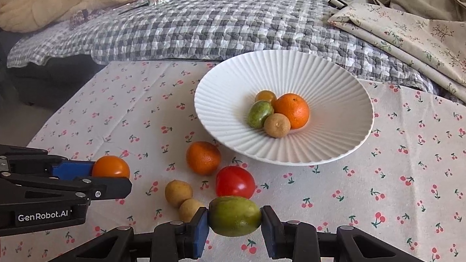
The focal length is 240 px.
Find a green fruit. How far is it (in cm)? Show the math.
Pixel: (234, 216)
Endpoints: (235, 196), (235, 236)
Size in pixels = 236 - 196 = 40 px
Real size: about 2.3 cm
Distance = focal length * real size / size in pixels = 240 * 2.3 / 40 = 13.8 cm
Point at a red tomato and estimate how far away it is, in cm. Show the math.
Pixel: (235, 182)
Endpoints: (215, 180), (255, 183)
Size in pixels = sqrt((255 - 215)^2 + (183 - 180)^2) = 40 px
Real size: about 3.8 cm
Distance = focal length * real size / size in pixels = 240 * 3.8 / 40 = 22.8 cm
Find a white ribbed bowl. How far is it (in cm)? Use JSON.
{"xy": [334, 84], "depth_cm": 30.6}
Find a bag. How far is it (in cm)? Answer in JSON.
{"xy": [415, 26], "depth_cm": 37.1}
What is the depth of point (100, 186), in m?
0.162
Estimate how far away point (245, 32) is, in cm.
39.7
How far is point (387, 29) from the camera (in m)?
0.322
